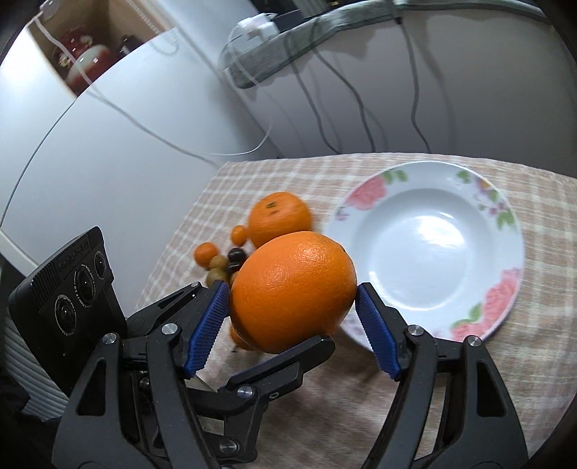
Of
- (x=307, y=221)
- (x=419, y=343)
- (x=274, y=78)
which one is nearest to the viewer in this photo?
(x=419, y=343)

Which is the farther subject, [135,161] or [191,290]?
[135,161]

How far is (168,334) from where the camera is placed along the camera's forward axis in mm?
68

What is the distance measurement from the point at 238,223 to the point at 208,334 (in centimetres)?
27.3

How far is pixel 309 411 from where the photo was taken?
0.454 feet

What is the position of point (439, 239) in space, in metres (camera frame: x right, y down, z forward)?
(0.132, 0.011, 0.165)

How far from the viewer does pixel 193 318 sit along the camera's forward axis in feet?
0.26

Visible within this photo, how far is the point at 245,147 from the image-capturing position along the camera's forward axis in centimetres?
58.4

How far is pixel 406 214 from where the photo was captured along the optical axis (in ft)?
0.64

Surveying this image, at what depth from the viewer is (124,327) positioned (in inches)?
4.19

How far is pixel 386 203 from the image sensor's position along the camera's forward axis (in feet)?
0.67

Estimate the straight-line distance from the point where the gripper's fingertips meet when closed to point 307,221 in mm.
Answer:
113

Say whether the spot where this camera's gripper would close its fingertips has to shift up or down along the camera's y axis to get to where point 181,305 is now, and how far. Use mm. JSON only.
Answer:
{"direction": "down", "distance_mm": 23}

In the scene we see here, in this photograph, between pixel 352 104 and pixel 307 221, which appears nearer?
pixel 307 221

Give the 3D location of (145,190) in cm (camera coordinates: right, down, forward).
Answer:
(-31.4, -8.0, 40.2)

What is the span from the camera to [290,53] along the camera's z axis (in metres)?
0.34

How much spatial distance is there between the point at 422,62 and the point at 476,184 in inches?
10.34

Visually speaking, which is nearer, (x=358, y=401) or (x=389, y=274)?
(x=358, y=401)

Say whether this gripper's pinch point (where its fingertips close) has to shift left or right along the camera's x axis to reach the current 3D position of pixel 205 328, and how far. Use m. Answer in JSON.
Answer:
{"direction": "left", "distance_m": 0.036}

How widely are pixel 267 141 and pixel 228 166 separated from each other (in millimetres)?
200

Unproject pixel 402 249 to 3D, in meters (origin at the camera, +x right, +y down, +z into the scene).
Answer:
(0.101, 0.019, 0.181)

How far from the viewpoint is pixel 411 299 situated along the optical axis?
0.15 m

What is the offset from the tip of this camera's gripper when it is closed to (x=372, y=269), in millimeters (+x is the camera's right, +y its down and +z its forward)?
(72, 1, 57)

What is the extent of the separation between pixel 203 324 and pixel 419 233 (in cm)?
18.6

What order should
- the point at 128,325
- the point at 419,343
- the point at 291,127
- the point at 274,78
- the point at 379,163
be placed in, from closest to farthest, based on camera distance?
the point at 419,343
the point at 128,325
the point at 379,163
the point at 274,78
the point at 291,127

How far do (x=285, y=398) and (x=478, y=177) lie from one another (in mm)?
264
